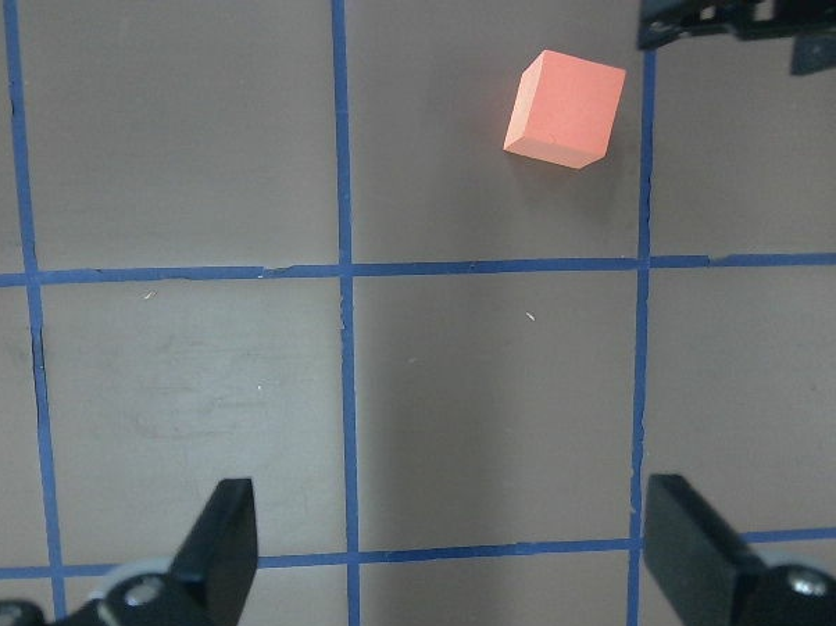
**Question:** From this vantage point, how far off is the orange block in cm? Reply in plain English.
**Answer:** Relative to the camera, the orange block sits at a depth of 44.4 cm.

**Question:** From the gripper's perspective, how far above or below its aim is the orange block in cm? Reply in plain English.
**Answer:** Looking through the wrist camera, the vertical separation between the gripper's forward line and the orange block is 13.6 cm up.

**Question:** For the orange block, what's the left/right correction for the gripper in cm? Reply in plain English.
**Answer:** Laterally, the orange block lies away from the gripper tips by 9.4 cm right.

